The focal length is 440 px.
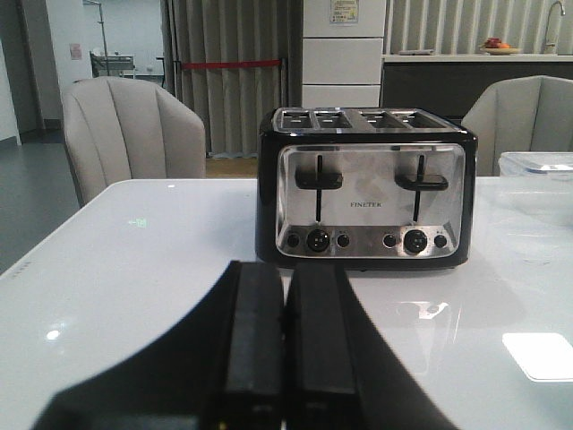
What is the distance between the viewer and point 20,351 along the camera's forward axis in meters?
0.409

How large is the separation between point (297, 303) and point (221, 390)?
29mm

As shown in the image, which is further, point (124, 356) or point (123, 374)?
point (124, 356)

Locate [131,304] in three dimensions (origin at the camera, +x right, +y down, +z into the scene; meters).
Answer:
(-0.171, 0.119, 0.483)

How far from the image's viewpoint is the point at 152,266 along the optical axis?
22.23 inches

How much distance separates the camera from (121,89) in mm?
1551

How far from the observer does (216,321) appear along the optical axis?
0.086 meters

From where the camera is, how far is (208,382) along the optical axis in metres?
0.067

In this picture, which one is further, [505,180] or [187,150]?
[187,150]

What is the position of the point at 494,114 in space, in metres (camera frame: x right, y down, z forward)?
(0.785, -0.306, 1.676)

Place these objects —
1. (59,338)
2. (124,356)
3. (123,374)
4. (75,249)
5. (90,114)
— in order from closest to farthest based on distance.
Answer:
(123,374) → (124,356) → (59,338) → (75,249) → (90,114)

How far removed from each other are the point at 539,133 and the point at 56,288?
169.0 centimetres

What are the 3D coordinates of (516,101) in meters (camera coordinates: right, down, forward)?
(0.861, -0.351, 1.667)

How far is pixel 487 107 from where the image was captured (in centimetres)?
166.6

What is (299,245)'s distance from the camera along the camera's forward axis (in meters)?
0.524

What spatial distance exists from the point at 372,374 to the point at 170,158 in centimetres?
165.3

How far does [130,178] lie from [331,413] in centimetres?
160.5

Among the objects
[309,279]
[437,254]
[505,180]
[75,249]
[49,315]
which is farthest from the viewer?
[505,180]

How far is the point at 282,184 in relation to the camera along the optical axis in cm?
50.2

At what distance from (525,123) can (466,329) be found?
1.481 metres

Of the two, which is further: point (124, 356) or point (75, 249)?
point (75, 249)

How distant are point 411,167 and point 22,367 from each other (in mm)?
428

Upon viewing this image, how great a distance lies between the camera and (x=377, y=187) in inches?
19.92
